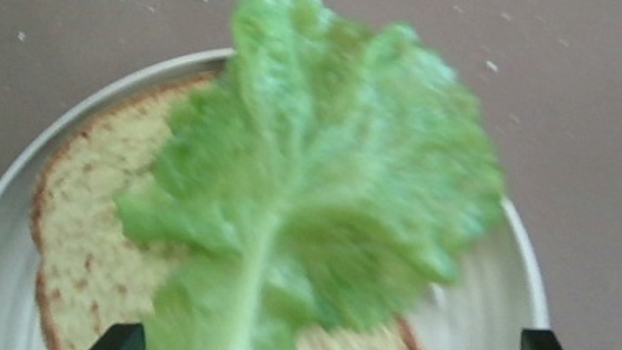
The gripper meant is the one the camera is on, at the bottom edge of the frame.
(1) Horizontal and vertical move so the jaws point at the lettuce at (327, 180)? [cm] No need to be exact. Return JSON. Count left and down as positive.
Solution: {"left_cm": 1, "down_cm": -3}
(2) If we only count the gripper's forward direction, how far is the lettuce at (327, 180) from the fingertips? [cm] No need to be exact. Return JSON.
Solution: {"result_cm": 4}
